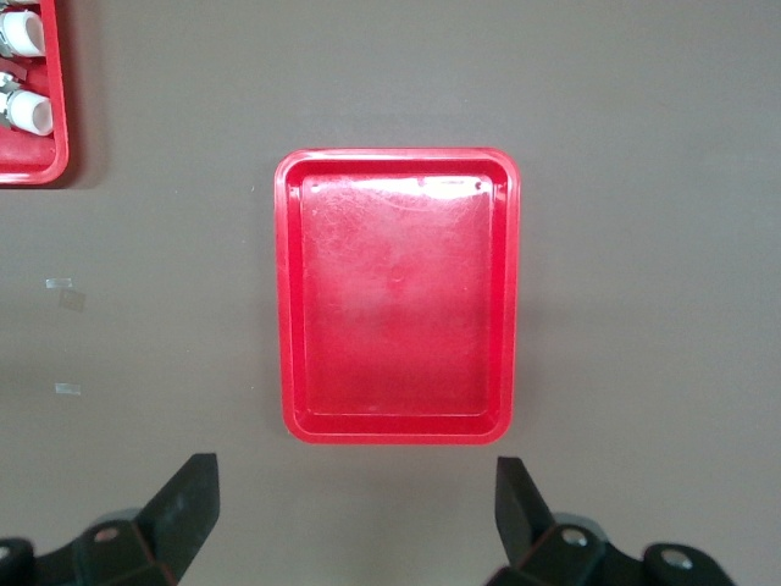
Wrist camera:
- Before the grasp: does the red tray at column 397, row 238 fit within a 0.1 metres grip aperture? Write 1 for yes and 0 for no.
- 0
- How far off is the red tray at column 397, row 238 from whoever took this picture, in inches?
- 21.3 inches
